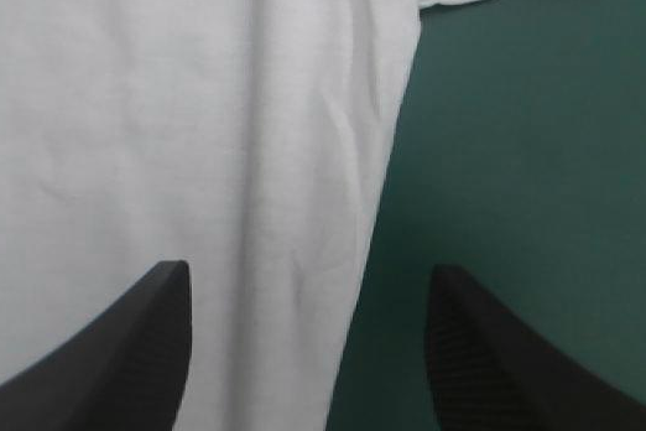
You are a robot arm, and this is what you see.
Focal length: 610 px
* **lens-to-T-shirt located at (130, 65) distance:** 191 mm.
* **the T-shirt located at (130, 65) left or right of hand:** Left.
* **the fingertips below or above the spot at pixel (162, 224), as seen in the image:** Below.
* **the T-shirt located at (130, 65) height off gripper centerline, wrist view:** Up 29 mm.
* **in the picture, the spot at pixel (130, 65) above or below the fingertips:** Above.
